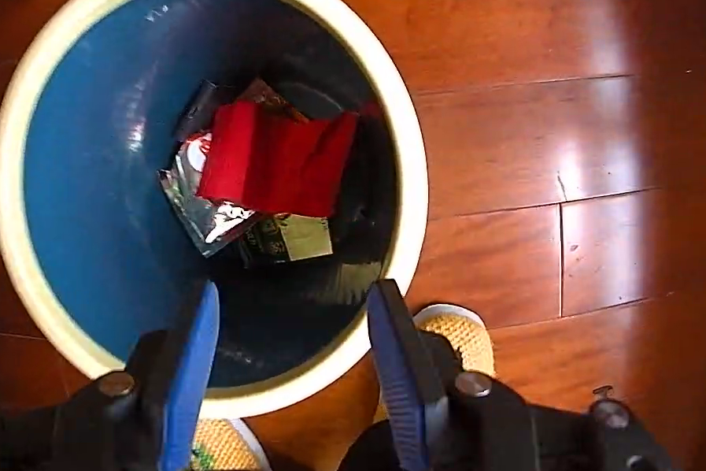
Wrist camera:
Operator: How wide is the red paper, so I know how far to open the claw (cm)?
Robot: roughly 11.3 cm
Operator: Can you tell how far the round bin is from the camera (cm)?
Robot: roughly 31.1 cm
